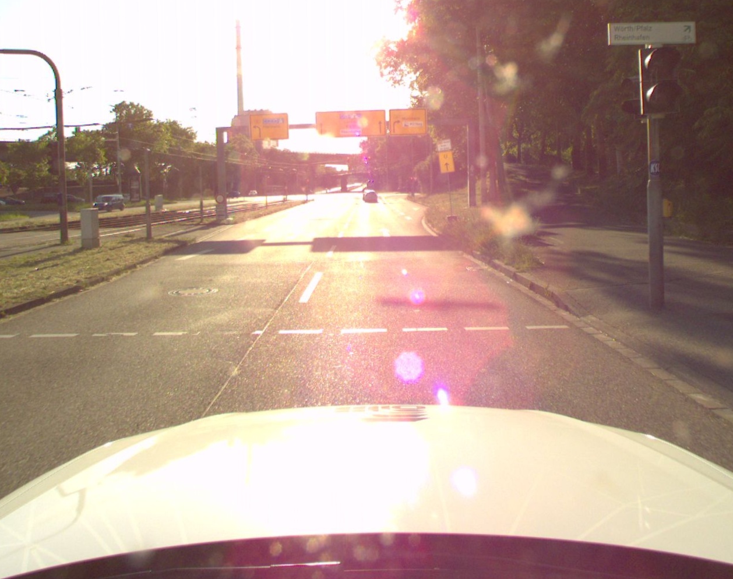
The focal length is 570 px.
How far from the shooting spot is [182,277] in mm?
10713

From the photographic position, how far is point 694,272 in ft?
27.9

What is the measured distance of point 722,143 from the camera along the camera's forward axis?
13.0m

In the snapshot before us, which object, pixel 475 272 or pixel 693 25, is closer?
pixel 693 25

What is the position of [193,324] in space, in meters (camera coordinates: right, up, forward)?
(-2.04, -0.38, 6.85)

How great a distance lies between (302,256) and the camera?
1415cm

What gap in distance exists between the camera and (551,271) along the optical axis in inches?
376

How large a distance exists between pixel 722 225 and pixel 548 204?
21250 mm

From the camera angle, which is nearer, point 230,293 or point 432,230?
point 230,293

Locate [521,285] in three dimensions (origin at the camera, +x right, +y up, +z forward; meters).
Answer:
(2.46, 0.09, 9.07)

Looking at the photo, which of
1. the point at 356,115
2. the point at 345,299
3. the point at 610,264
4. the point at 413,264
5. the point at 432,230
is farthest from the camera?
the point at 356,115

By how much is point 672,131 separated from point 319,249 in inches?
404

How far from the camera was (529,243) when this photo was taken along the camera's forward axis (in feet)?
44.6

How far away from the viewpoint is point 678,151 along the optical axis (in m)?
16.5

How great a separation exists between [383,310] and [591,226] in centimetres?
1244

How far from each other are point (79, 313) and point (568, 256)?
27.6ft

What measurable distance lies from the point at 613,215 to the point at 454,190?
49461mm

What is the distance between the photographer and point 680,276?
27.4 ft

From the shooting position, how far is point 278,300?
827cm

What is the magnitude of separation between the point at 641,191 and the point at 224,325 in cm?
1537

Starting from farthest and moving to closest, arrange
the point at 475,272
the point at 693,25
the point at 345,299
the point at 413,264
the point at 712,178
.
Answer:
the point at 712,178 → the point at 413,264 → the point at 475,272 → the point at 345,299 → the point at 693,25

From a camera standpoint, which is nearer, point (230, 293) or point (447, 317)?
point (447, 317)

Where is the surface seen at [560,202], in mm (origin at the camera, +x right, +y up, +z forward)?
(11489, 5166, 33018)
